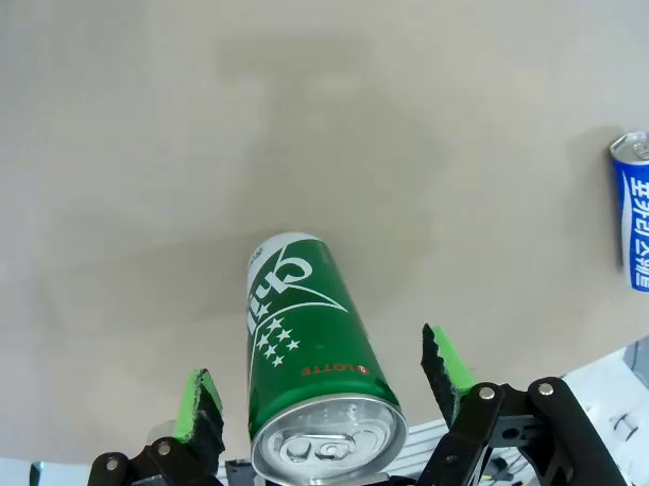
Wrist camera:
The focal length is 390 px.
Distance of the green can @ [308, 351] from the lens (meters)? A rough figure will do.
Estimated at 0.13 m.
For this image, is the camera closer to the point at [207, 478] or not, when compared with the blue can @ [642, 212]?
yes
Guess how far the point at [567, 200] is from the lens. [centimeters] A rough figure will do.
The point at [567, 200] sits about 25 cm away.
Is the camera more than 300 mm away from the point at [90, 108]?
no
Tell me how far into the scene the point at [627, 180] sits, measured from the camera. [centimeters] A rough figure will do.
Roughly 22 cm from the viewpoint.
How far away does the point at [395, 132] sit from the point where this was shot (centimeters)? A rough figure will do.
The camera is 21 cm from the point at [395, 132].
